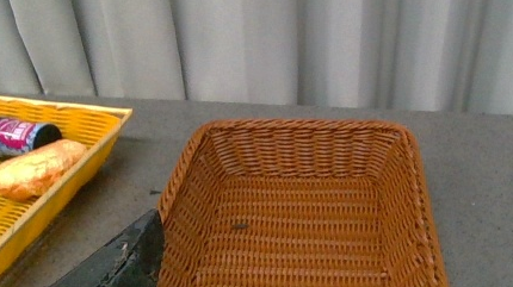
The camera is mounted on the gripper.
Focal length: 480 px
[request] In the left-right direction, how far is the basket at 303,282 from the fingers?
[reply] 1.5 cm to the left
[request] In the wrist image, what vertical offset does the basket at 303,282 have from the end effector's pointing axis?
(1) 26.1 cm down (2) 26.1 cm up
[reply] 1
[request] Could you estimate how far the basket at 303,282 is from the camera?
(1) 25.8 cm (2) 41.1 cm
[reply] 2
